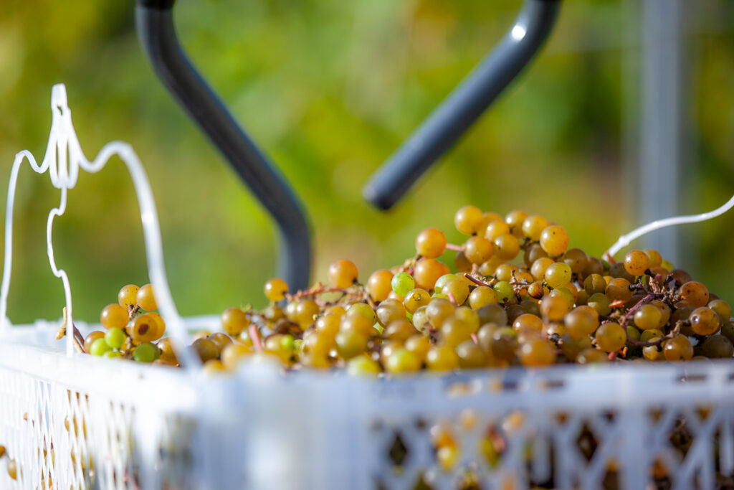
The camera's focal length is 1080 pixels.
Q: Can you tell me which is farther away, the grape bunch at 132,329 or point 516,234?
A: point 516,234
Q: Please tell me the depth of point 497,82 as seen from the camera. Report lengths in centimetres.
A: roughly 69.5 cm
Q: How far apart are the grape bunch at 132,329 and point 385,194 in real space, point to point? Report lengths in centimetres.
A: roughly 23.0 cm
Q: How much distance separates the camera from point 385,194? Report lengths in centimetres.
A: roughly 70.9 cm
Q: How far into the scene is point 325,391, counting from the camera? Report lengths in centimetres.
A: roughly 40.9 cm
